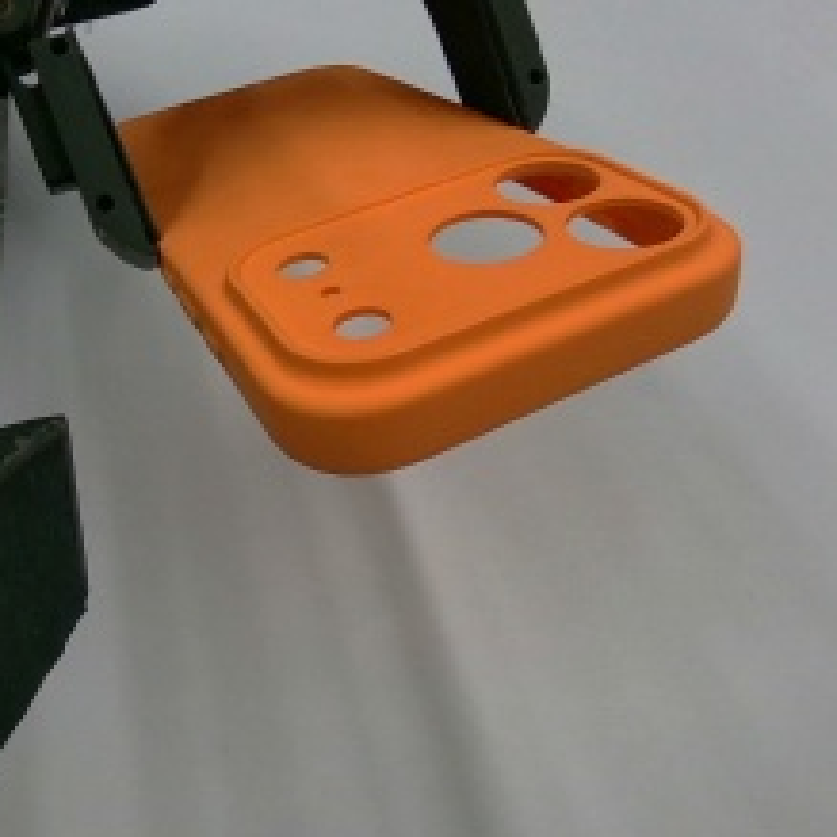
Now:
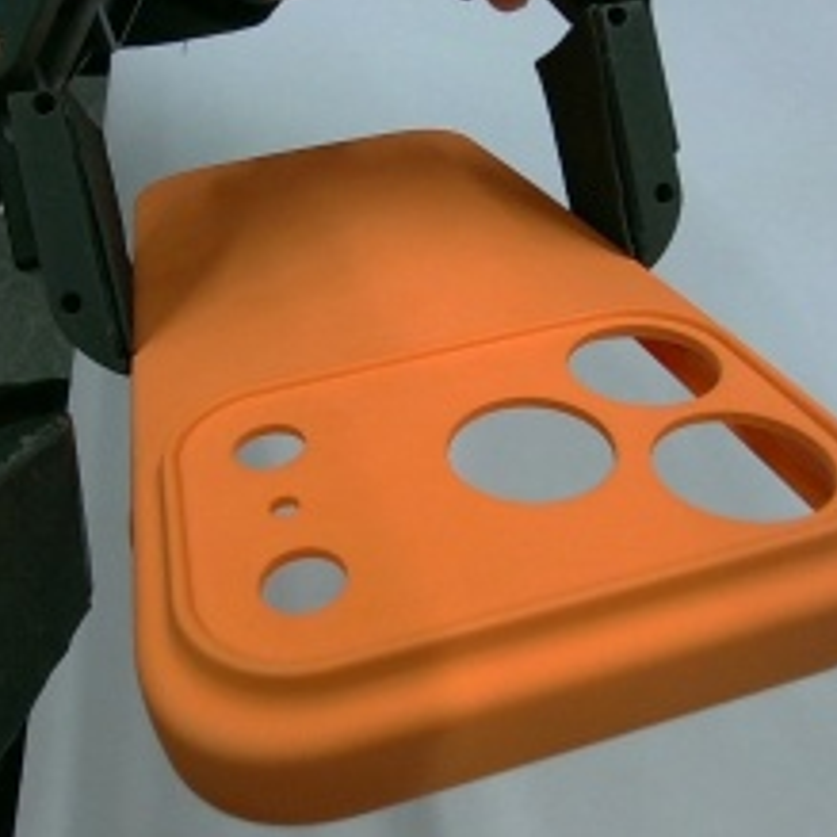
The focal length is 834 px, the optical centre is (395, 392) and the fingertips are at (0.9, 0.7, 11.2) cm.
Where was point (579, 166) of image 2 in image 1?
[466, 68]
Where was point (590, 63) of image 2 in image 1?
out of view
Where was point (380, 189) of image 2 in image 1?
[307, 109]
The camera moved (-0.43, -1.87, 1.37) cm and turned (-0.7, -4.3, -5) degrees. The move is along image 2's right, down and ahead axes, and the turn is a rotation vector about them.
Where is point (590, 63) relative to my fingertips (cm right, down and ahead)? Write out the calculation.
In image 1: out of view, so can't triangulate
Estimated depth ≈ 11.1 cm
Right of the camera = (x − centre x) × depth ÷ focal length = (590 − 395) × 11.1 ÷ 834 = 2.6 cm
Down from the camera = (y − centre y) × depth ÷ focal length = (63 − 392) × 11.1 ÷ 834 = -4.4 cm
From the fingertips = (right, down, depth) − fingertips = (2.6, -4.4, 11.1) − (0.9, 0.7, 11.2) = (1.7, -5.1, -0.1) cm
Between the fingers? no
